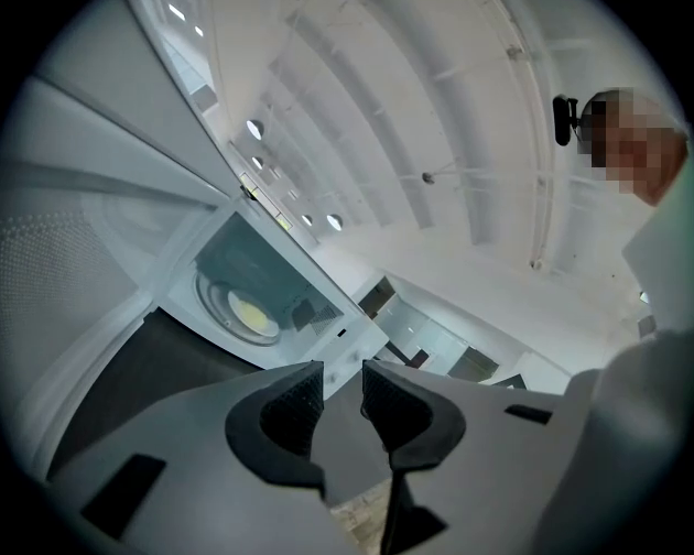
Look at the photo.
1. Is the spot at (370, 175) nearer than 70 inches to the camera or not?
no
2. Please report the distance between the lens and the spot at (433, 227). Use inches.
136.4 inches
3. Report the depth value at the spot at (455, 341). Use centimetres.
363.6 centimetres
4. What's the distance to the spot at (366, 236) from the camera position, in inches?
211.1 inches
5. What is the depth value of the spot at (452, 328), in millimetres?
3703 millimetres
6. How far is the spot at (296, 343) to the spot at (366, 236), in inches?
206.7 inches
